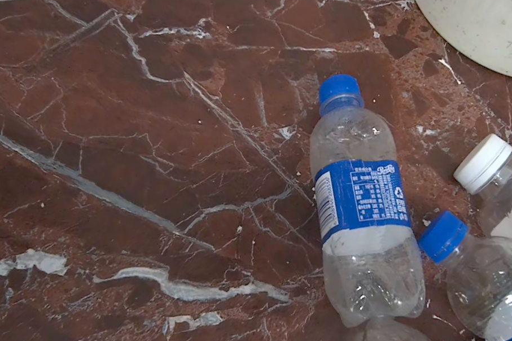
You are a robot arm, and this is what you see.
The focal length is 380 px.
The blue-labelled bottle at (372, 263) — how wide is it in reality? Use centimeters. About 5.3 cm.
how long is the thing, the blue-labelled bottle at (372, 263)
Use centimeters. About 15.4 cm.
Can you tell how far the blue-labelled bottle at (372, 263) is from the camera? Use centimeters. About 21.0 cm.
